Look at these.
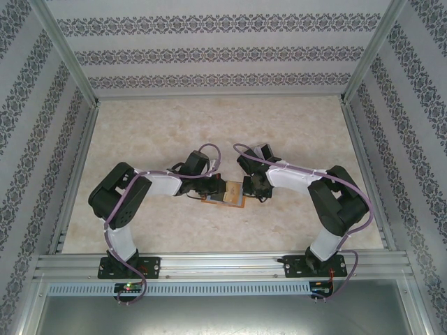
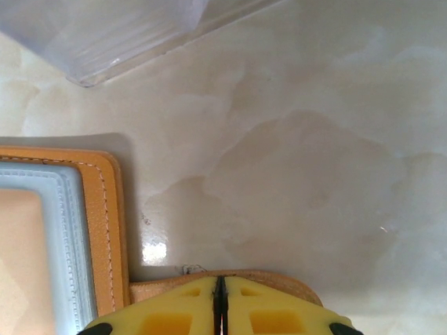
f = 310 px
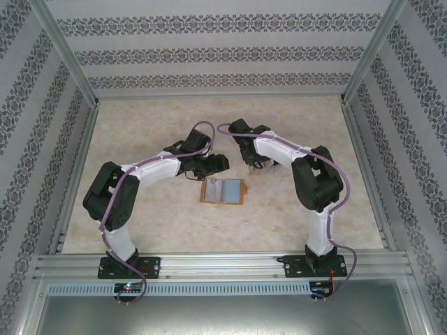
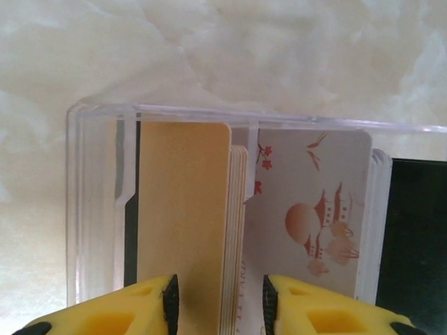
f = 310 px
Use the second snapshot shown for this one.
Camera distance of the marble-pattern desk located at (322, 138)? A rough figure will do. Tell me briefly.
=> 78mm.
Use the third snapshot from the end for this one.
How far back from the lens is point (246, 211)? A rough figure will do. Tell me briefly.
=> I'd say 85mm.
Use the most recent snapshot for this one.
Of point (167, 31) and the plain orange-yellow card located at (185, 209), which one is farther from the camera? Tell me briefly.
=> Point (167, 31) is the more distant one.
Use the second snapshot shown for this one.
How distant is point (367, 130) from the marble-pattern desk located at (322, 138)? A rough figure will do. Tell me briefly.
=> About 11mm apart.
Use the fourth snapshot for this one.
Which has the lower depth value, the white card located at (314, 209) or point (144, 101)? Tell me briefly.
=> The white card located at (314, 209), by the look of it.
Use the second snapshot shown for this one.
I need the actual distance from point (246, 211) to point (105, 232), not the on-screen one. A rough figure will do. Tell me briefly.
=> Around 40mm, point to point.
